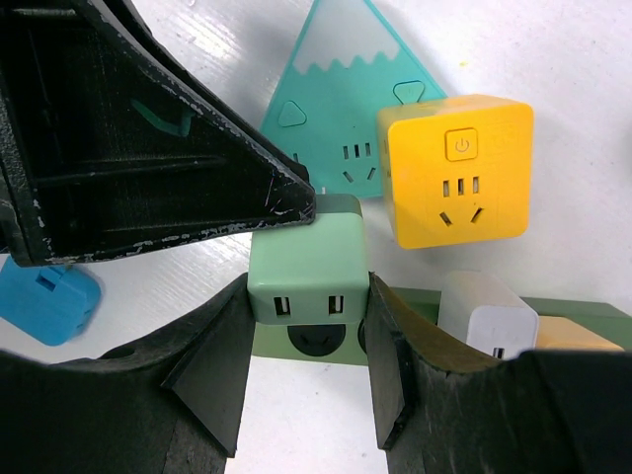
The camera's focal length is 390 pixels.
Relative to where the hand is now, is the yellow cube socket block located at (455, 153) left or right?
Right
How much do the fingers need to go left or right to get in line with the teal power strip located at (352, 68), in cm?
Right 1.9 cm
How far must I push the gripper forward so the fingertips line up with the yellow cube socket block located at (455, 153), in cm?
4.7 cm
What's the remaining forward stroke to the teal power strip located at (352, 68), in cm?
12.0 cm
